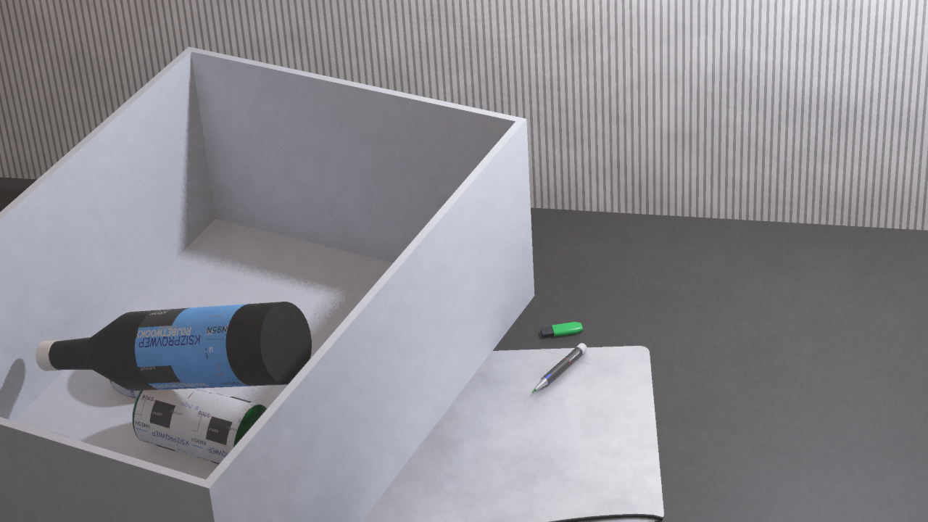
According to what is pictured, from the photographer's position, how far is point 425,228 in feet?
6.642

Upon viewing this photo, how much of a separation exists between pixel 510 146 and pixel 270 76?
296 mm

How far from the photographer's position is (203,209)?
241.6 centimetres

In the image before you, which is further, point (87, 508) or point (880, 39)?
point (880, 39)

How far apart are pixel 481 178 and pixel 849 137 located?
514 mm

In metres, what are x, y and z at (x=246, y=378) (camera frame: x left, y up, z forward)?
(0.198, -0.107, 1.981)

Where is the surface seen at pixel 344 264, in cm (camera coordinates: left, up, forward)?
(13.0, -0.4, 236.0)

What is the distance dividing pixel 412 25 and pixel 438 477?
1.929 feet

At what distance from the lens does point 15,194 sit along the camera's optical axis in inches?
99.00

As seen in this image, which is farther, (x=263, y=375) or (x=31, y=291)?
(x=31, y=291)

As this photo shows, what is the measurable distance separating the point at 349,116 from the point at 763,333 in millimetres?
483

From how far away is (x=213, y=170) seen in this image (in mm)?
2404

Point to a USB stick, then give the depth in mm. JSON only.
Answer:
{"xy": [561, 330], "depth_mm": 2236}

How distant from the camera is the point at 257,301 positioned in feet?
7.588

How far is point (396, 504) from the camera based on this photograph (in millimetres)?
2043

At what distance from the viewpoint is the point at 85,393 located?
2202mm

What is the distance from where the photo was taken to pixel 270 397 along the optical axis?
2.180 meters

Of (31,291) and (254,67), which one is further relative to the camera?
(254,67)

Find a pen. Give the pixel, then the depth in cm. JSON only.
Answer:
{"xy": [561, 366], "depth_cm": 218.4}
